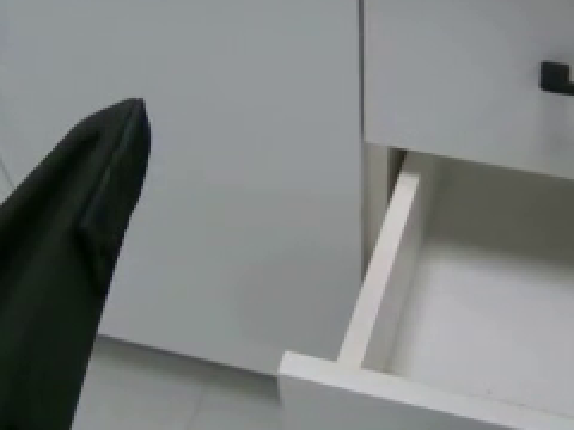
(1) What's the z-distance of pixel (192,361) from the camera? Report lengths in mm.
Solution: 1118
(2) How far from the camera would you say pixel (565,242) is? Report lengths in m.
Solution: 0.776
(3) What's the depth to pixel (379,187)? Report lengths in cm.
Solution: 68.6
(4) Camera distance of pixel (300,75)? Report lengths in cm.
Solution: 62.2
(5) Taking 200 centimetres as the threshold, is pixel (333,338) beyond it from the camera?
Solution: no
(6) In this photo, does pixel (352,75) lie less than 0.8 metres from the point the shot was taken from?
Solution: yes
